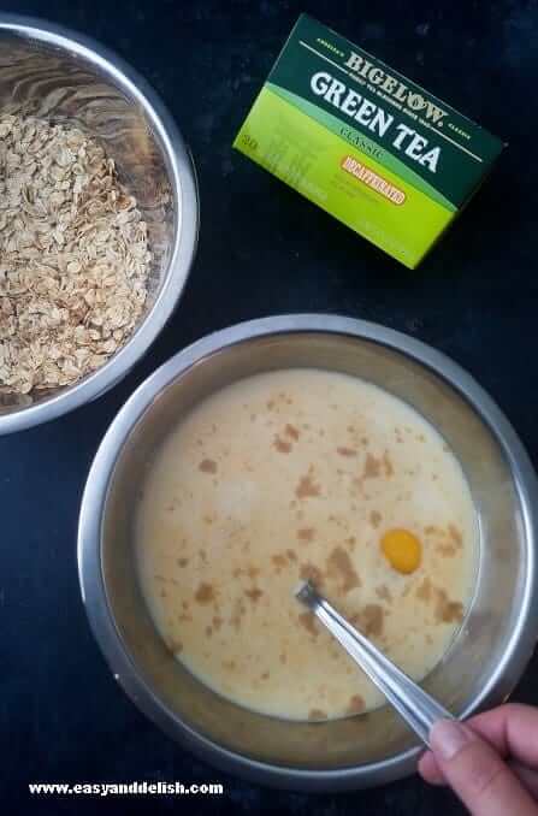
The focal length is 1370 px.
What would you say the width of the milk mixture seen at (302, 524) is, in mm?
197 millimeters
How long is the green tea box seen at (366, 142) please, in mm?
131 millimeters
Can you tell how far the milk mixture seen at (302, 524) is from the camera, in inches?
30.9 inches
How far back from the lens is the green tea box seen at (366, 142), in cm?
77.7 centimeters
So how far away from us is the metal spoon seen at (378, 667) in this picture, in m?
0.723 meters
